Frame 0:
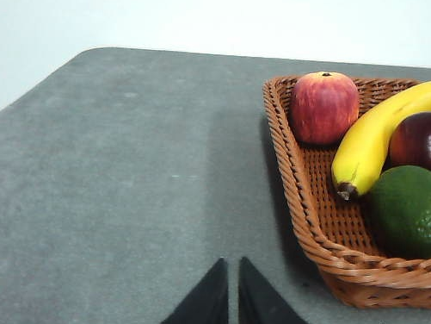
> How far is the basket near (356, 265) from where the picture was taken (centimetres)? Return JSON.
{"result_cm": 19.9}
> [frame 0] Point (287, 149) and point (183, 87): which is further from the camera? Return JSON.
{"result": "point (183, 87)"}
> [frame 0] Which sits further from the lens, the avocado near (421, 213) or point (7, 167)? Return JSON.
{"result": "point (7, 167)"}
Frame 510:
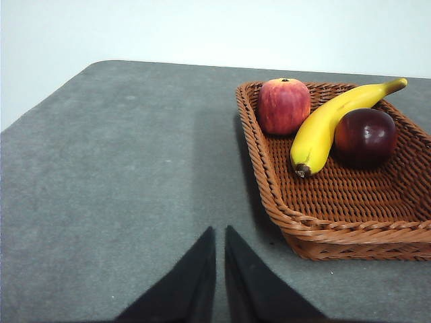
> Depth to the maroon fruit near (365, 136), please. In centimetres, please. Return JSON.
{"result_cm": 32.5}
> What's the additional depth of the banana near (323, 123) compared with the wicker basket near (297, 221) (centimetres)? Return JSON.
{"result_cm": 14.7}
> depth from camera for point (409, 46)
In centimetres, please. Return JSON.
{"result_cm": 68.8}
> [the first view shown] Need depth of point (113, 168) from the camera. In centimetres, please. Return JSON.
{"result_cm": 37.6}
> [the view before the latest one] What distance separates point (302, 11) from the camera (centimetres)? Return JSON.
{"result_cm": 66.8}
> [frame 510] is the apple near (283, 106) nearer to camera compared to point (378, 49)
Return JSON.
{"result": true}
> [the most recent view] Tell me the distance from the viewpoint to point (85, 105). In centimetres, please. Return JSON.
{"result_cm": 48.2}
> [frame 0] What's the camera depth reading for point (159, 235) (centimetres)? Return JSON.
{"result_cm": 29.9}
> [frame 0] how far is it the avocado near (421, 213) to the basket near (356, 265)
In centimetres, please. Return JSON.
{"result_cm": 7.6}
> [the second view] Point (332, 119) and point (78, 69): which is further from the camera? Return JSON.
{"result": "point (78, 69)"}
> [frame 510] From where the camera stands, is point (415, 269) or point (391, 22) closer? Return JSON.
{"result": "point (415, 269)"}
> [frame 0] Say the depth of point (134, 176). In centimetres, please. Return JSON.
{"result_cm": 36.7}
